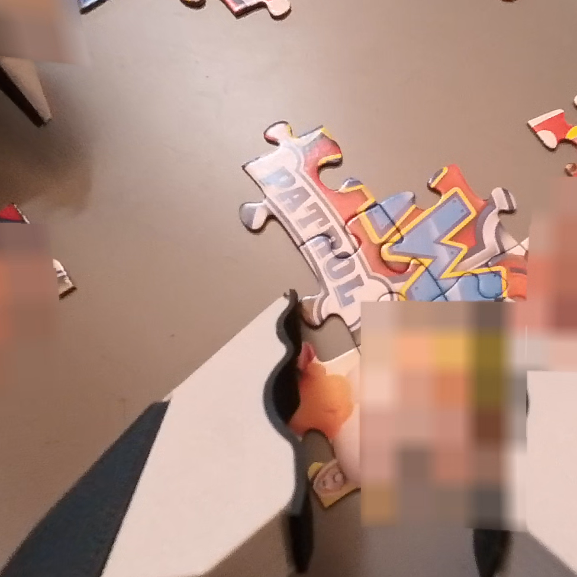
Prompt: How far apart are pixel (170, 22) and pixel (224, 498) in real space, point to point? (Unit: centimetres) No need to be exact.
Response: 19cm.

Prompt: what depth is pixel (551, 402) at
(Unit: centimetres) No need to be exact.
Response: 8cm.

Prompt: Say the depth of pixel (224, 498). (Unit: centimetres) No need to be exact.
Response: 7cm.

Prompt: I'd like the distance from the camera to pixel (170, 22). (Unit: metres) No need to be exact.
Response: 0.21m.

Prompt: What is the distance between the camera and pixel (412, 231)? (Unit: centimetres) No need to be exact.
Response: 16cm.

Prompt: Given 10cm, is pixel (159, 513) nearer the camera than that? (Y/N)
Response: Y.

